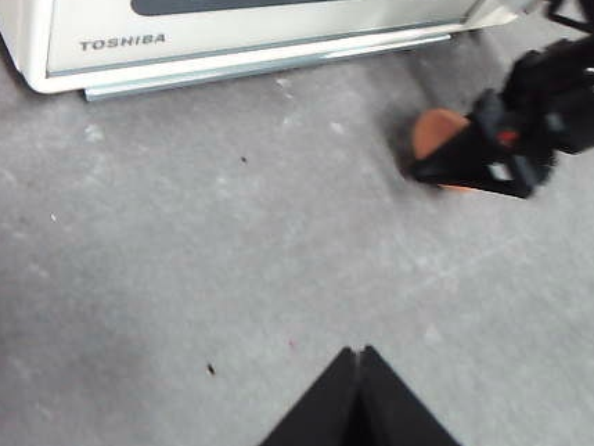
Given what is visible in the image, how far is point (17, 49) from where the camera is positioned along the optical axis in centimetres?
29.3

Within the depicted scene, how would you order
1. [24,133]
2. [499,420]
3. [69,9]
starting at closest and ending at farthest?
[69,9]
[24,133]
[499,420]

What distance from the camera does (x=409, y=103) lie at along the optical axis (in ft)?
1.45

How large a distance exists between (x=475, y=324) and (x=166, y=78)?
0.23m

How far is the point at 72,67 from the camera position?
1.002 ft

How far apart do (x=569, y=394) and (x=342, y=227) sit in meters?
0.17

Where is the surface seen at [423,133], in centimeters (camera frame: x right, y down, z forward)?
(8.1, -5.8, 39.9)

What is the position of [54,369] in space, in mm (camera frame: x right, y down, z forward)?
(-102, 62, 282)

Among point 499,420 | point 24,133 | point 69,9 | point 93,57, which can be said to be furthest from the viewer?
point 499,420

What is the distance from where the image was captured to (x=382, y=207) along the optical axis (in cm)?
39.0

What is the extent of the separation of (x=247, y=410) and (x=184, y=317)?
2.11 inches

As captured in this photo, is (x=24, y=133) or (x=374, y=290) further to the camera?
(x=374, y=290)

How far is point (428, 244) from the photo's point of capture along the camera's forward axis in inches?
15.36

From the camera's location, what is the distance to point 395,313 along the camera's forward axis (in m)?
0.36

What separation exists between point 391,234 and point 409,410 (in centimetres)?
29.6

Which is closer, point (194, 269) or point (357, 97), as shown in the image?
point (194, 269)

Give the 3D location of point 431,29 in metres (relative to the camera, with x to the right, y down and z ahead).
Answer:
(0.095, -0.137, 0.438)

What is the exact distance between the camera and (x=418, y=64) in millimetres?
465

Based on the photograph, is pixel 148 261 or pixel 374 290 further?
pixel 374 290

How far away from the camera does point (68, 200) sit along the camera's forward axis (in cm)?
31.8

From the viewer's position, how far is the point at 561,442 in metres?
0.36

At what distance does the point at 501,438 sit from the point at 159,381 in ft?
0.63

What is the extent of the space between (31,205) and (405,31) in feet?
0.85
